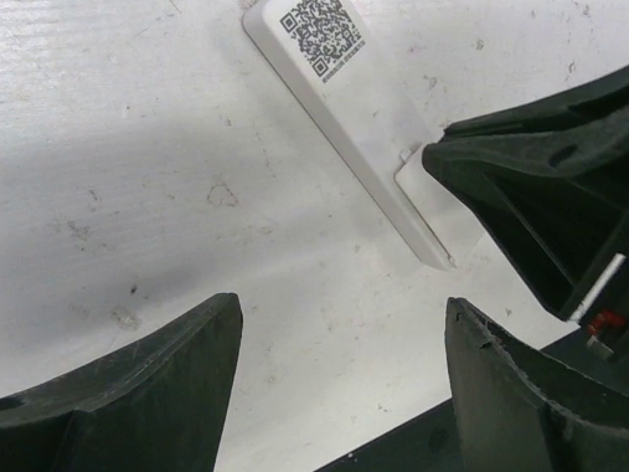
Is pixel <36, 240> at a shallower depth than pixel <578, 263>? Format: JSON
Answer:
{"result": false}
How far does pixel <155, 52> lie from the point of view of this shot? Report lengths in millimeters. Format: JSON
Answer:
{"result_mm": 197}
is pixel <308, 203> nearer to camera compared to pixel <453, 150>
Format: JSON
Answer:
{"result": false}
depth from camera for pixel <479, 42>
Report lengths in millimeters. Format: JSON
Answer:
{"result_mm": 269}
What is the direct line distance between pixel <308, 203> and pixel <453, 150>? Report lengths in millimeters. Format: JSON
Answer:
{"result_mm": 75}
At what distance from the camera does pixel <75, 59> appear? Report lengths in millimeters. Format: JSON
Answer:
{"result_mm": 185}
